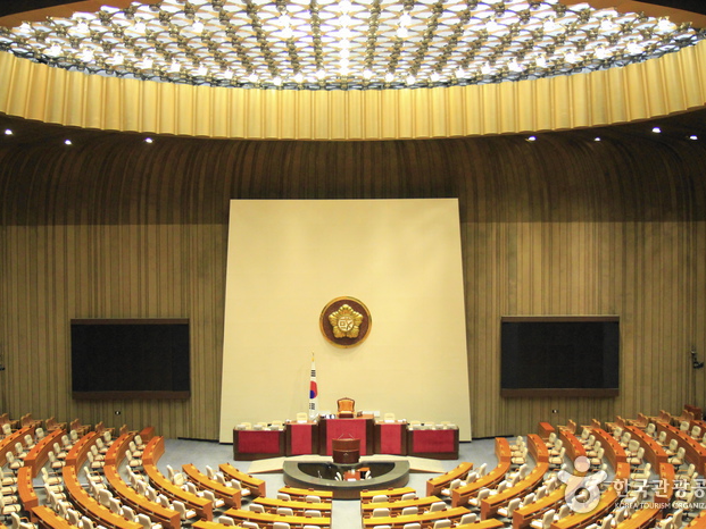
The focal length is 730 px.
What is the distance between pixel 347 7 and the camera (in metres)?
12.2

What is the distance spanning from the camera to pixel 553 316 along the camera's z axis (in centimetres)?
1935

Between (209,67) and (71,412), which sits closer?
(209,67)

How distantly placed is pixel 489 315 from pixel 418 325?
6.84 feet

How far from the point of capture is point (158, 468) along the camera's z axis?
16.9 m

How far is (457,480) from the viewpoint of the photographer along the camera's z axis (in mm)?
13680

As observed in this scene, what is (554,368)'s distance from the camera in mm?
19182

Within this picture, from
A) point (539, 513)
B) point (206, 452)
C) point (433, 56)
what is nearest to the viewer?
point (539, 513)

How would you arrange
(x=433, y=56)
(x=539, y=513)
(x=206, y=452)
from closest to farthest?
1. (x=539, y=513)
2. (x=433, y=56)
3. (x=206, y=452)

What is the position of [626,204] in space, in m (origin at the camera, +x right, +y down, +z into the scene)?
(7.25, -1.58, 19.43)

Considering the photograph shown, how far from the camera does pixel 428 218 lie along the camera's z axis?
18938 millimetres

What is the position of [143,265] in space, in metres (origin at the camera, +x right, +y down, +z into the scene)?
(-5.59, 0.02, 19.50)

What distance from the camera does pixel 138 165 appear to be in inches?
765

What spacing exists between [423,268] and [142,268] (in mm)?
7457

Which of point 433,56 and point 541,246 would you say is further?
point 541,246

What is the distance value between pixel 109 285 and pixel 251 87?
6.55 m

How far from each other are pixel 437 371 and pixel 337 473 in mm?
4412

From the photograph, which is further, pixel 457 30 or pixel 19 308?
pixel 19 308

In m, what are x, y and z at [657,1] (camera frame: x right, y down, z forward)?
(2.24, -1.94, 5.40)

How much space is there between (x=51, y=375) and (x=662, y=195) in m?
16.8

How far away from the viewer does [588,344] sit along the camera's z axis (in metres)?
19.3

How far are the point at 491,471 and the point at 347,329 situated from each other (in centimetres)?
523

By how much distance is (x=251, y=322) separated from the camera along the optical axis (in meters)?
18.8
